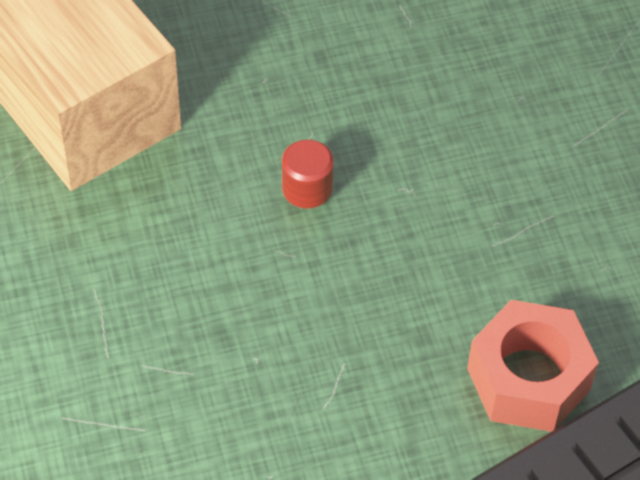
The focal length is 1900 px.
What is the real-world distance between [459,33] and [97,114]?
0.523ft

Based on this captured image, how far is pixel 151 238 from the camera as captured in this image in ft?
2.33

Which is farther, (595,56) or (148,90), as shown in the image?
(595,56)

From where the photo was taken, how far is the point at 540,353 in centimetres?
68.6

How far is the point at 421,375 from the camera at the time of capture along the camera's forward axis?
2.231 feet

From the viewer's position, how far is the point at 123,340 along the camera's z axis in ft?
2.25

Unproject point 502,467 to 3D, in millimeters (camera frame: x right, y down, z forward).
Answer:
(62, 77, 645)

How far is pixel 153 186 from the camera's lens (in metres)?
0.72

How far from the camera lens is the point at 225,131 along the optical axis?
73.7cm

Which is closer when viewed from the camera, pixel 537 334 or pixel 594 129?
pixel 537 334

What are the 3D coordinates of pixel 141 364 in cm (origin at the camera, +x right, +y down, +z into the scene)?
(-6.4, 4.5, 68.0)

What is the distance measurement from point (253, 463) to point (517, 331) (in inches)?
4.11

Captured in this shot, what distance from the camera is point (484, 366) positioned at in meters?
0.66

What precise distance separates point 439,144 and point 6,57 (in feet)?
0.55

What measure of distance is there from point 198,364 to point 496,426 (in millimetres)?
109

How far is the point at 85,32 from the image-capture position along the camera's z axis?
701mm

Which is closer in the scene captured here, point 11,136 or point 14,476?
point 14,476
